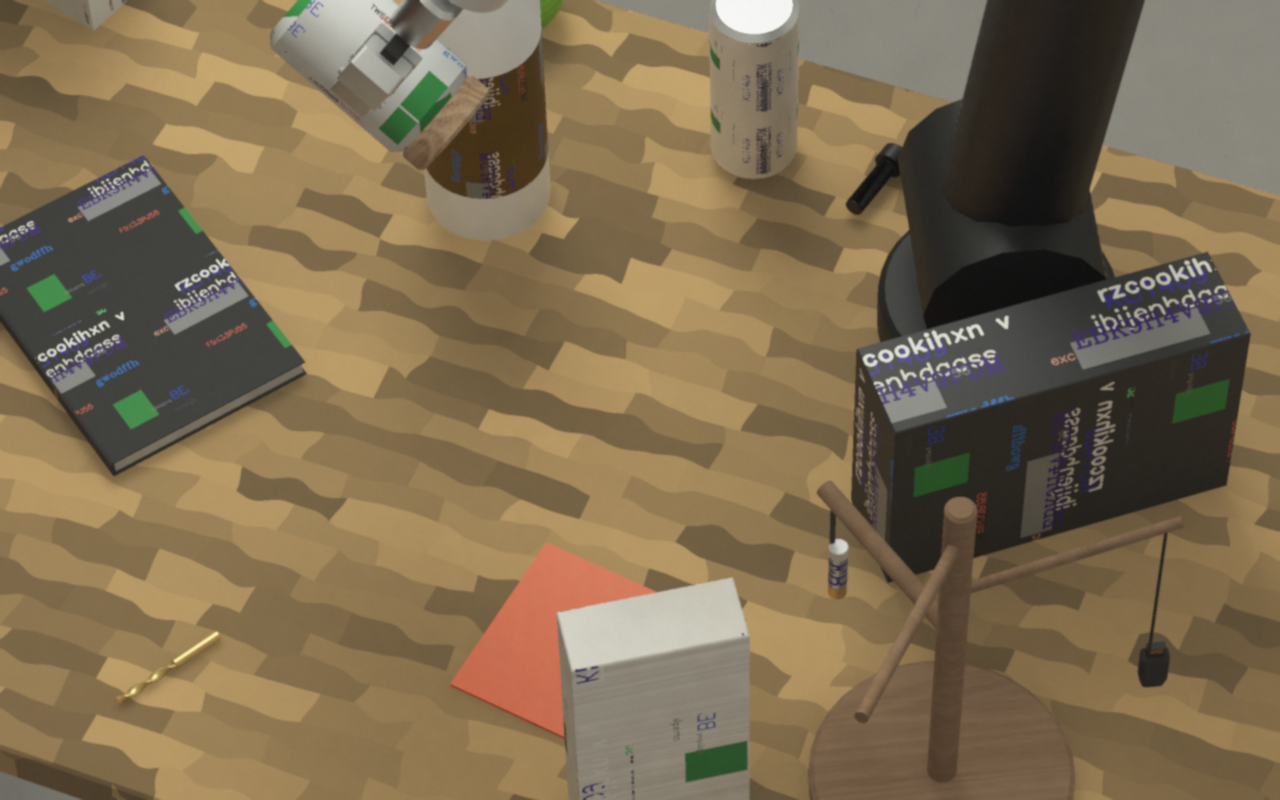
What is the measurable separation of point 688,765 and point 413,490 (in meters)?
0.286

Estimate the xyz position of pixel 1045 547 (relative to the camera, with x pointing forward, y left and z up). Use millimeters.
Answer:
(2437, -232, -84)

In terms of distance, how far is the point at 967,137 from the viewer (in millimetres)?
2367

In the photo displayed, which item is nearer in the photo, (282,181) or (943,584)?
(943,584)

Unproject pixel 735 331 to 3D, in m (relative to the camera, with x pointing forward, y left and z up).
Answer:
(2.533, -0.057, 0.041)

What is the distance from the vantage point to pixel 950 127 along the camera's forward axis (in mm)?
2444

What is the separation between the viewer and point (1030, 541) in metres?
2.438

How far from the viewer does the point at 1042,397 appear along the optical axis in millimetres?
2325

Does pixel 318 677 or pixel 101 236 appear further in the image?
pixel 101 236

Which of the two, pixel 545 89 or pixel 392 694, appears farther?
pixel 545 89

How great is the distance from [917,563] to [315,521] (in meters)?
0.348

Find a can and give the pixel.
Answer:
(754, 85)

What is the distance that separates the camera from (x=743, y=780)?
2.304 meters

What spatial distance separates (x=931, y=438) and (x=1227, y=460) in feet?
0.698

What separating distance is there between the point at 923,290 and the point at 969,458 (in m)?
0.121

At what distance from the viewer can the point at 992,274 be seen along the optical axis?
7.857 feet

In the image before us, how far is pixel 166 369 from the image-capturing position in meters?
2.509

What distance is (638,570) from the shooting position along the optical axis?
243.3 centimetres

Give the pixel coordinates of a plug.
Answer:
(1153,665)
